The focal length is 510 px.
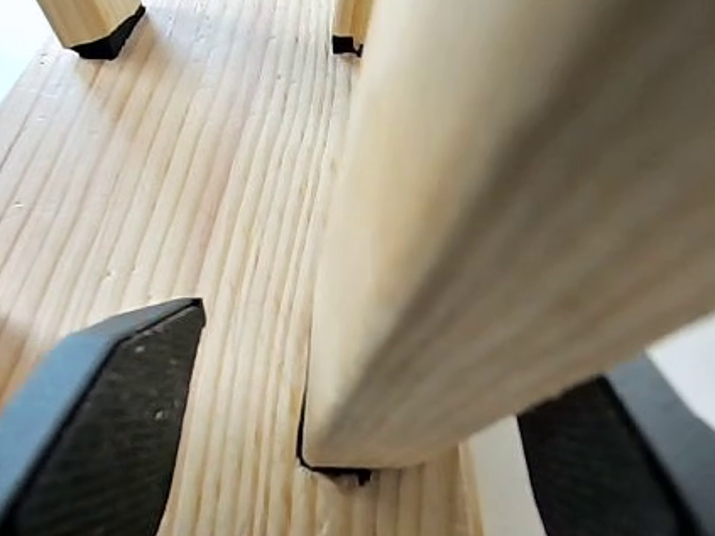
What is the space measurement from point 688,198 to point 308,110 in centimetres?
15.4

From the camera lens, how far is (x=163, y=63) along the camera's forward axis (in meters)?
0.19

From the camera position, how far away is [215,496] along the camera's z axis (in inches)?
4.09

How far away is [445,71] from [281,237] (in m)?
0.11

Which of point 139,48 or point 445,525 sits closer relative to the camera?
point 445,525

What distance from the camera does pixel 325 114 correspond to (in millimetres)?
173

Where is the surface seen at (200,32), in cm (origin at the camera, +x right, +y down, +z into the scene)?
(-6.1, -9.1, 20.4)

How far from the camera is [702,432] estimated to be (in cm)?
5.7

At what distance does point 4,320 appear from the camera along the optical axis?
5.11 inches

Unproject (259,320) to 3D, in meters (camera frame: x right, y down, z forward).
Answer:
(-0.024, 0.013, 0.128)

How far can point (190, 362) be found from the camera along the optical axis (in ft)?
0.31

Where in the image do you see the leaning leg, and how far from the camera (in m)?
[546, 102], 0.032 m

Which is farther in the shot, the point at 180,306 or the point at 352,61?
the point at 352,61

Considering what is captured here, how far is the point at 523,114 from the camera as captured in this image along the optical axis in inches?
1.31

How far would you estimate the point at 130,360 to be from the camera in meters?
0.07

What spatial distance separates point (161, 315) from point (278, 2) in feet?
0.56

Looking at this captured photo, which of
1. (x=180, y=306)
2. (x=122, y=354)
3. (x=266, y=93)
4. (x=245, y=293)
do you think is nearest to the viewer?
(x=122, y=354)

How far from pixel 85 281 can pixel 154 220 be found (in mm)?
25
